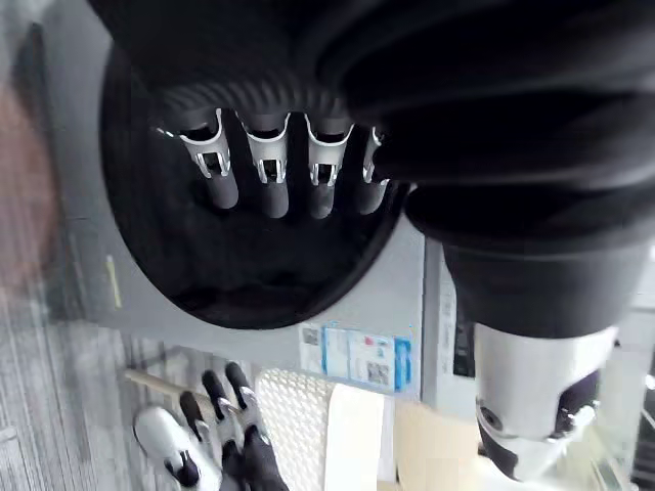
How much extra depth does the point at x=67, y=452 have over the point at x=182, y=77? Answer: Roughly 52.9 cm
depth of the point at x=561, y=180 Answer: Roughly 6.2 cm
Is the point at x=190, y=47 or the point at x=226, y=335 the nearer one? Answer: The point at x=190, y=47
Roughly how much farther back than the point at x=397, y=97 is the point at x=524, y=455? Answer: Roughly 8.9 cm
